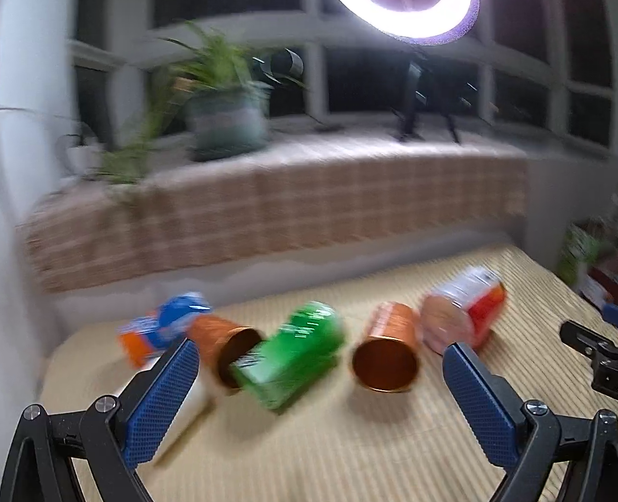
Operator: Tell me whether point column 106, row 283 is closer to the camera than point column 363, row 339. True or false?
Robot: False.
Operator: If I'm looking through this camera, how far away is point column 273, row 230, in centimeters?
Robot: Close to 41.3cm.
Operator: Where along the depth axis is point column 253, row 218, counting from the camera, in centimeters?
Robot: Looks like 39.8cm.
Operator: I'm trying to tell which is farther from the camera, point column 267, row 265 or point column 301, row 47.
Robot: Point column 301, row 47 is more distant.
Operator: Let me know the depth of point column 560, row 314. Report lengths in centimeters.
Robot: That's 31.8cm.
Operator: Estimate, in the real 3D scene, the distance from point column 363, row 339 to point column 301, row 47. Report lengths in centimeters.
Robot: Close to 105.8cm.
